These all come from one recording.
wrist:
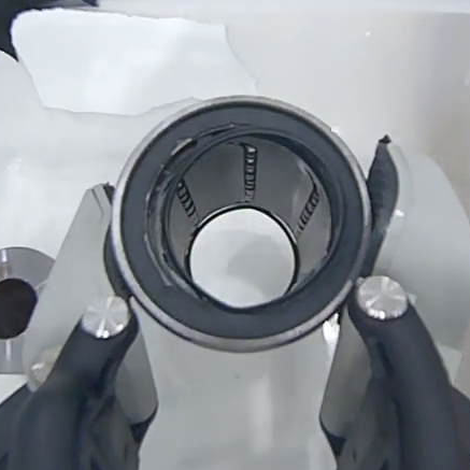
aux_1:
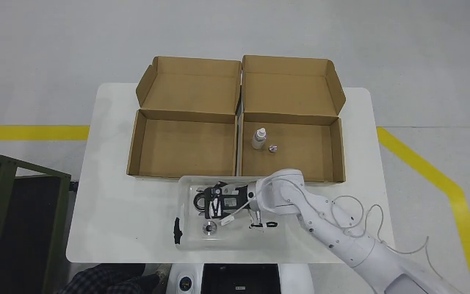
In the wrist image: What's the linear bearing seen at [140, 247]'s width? 2.0 inches
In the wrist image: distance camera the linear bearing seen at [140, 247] 4.0 inches
